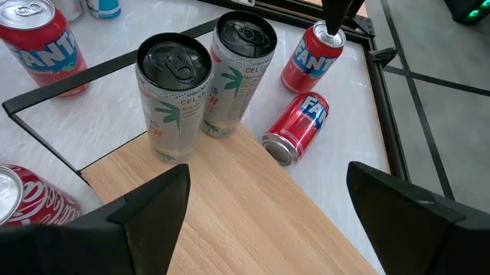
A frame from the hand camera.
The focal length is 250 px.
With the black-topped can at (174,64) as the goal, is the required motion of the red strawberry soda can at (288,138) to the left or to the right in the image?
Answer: Left
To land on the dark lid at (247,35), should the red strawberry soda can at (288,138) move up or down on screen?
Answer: Up
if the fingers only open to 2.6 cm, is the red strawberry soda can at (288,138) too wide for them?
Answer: Yes
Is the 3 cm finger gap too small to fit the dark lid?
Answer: Yes
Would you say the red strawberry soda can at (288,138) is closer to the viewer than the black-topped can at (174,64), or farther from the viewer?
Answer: Farther
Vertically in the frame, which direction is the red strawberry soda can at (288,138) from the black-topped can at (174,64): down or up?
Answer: Down
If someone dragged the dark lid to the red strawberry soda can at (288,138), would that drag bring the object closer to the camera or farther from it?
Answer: Farther
